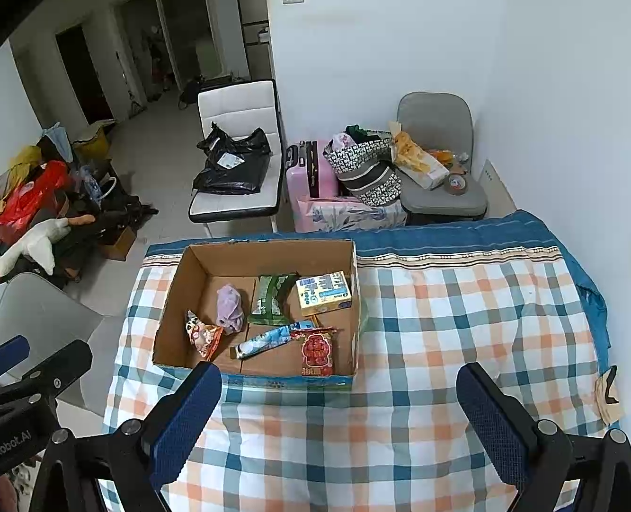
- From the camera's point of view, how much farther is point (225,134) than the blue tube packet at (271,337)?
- 81.2 cm
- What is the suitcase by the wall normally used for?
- It is used for carrying clothes and belongings when travelling.
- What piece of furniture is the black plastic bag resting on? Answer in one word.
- Chair
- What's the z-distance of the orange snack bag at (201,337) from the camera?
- 48.9 cm
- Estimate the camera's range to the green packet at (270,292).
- 54.1 cm
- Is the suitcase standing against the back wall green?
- No, it's pink.
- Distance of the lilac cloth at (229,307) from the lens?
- 52.8 cm
